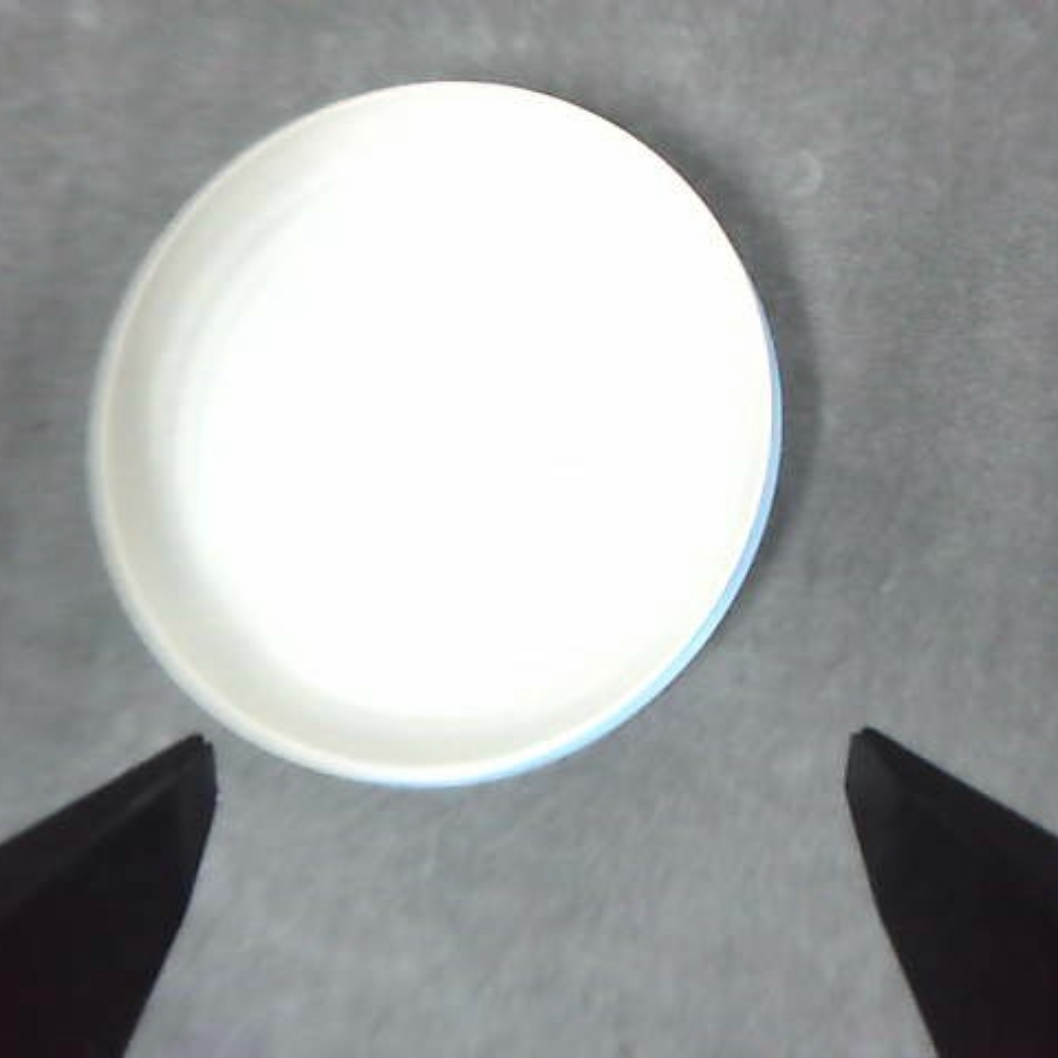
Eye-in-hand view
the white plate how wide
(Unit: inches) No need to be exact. 9
